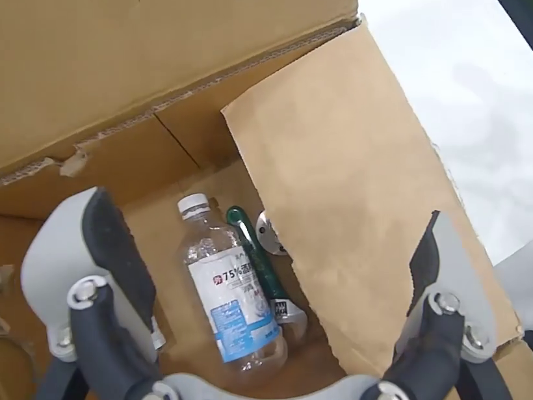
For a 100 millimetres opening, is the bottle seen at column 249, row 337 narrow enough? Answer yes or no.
Yes.

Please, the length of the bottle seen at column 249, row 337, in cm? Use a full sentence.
Measured end to end, the bottle seen at column 249, row 337 is approximately 19.0 centimetres.

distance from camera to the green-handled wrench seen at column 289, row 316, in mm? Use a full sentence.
The camera sees the green-handled wrench seen at column 289, row 316 at a depth of 323 millimetres.

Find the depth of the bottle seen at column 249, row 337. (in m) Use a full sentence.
In this image, the depth of the bottle seen at column 249, row 337 is roughly 0.273 metres.

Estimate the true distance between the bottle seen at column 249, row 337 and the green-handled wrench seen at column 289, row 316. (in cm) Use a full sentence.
The green-handled wrench seen at column 289, row 316 lies at a distance from the bottle seen at column 249, row 337 of about 6.2 centimetres.

